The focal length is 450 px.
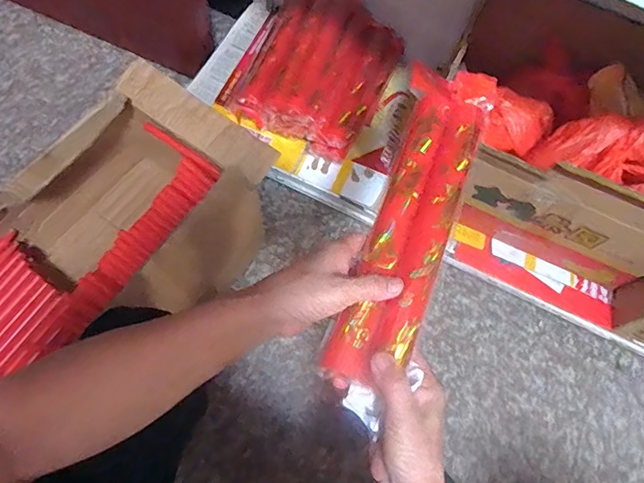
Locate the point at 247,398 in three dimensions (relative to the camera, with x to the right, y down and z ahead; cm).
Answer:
(-13.5, 28.3, 81.8)

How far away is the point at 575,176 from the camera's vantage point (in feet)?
1.919

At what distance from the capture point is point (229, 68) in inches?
35.94

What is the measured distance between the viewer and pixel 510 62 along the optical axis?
0.775 m

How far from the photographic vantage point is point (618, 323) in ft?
2.461

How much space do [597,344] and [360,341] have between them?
0.729 m

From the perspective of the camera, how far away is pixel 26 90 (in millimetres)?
1038

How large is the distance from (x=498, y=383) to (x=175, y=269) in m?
0.631

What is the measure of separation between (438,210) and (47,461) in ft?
1.142

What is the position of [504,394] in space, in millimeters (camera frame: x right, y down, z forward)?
(344, 288, 854)

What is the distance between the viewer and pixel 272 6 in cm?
94.1

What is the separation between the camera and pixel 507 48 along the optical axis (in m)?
0.758

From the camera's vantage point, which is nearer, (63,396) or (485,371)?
(63,396)

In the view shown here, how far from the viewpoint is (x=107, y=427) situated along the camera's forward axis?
321mm

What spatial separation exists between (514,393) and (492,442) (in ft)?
0.326

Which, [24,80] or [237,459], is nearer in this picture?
[237,459]

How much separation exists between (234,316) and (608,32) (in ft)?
2.412

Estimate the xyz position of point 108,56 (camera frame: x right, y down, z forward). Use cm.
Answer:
(-50.1, -43.3, 106.3)

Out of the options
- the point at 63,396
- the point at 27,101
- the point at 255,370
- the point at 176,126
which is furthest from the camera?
the point at 27,101

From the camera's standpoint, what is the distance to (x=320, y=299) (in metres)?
0.342

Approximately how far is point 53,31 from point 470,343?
3.880 ft

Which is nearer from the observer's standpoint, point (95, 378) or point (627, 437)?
point (95, 378)

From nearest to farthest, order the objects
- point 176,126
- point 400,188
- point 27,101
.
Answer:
point 400,188
point 176,126
point 27,101
